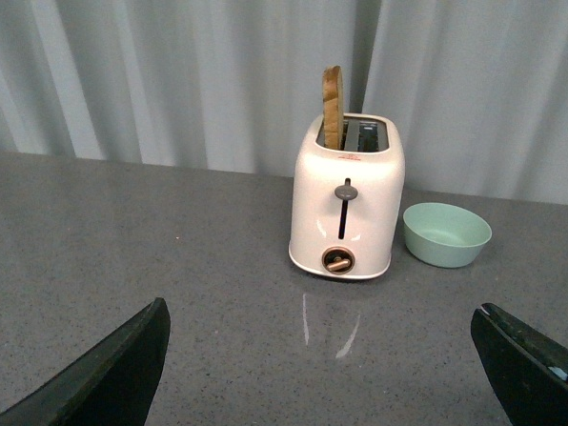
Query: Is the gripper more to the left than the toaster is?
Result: Yes
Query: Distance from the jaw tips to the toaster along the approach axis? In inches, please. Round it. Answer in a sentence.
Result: Moving straight along its axis, the tool tip reaches the level of the toaster after 11 in.
